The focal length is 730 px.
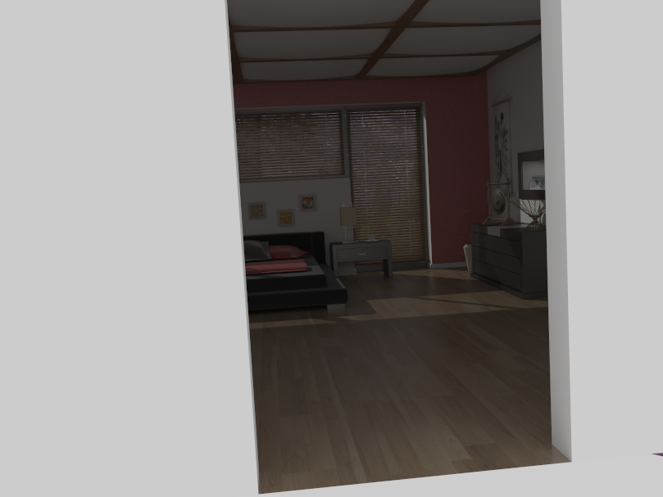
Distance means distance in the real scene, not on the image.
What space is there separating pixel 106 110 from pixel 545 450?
6.91 feet

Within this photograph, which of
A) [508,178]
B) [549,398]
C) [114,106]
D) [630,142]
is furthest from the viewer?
[508,178]

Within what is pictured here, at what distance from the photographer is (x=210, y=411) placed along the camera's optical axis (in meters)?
2.62

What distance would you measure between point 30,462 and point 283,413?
1301 mm

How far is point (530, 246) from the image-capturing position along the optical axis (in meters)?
6.48

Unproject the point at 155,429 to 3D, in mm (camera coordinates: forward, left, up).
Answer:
(2610, 626, -645)

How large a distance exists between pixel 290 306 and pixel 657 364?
4.09 metres

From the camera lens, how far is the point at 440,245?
917cm

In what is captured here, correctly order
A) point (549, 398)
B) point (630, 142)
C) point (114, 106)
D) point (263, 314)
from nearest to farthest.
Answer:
1. point (114, 106)
2. point (630, 142)
3. point (549, 398)
4. point (263, 314)

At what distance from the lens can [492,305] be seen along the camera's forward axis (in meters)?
6.27

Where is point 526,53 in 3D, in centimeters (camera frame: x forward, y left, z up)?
(763, -206, 206)

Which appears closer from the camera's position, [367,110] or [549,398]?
[549,398]

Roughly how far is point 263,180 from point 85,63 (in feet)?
21.6

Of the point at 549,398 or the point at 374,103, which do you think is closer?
the point at 549,398

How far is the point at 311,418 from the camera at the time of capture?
3.49 metres

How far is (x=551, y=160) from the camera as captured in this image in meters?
2.79

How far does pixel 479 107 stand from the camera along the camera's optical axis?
357 inches

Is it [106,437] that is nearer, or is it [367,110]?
[106,437]

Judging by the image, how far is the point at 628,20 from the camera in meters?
2.64

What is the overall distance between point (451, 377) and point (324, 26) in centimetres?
311

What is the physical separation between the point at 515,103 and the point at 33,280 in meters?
6.57

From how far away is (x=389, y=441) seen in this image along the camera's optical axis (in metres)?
3.11

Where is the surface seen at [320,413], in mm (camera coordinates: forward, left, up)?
(3569, 56, -810)
